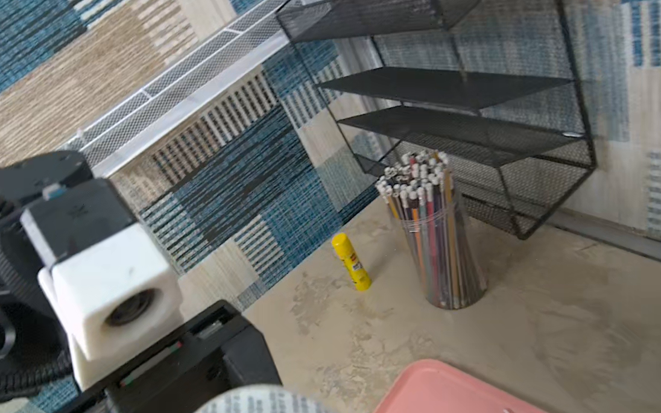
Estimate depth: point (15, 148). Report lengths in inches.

approx. 21.8 inches

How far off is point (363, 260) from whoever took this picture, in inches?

approx. 28.0 inches

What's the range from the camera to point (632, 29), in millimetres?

approx. 445 millimetres

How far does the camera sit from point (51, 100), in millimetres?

approx. 566 millimetres

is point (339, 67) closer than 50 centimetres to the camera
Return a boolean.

false

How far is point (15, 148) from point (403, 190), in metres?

approx. 0.562 metres

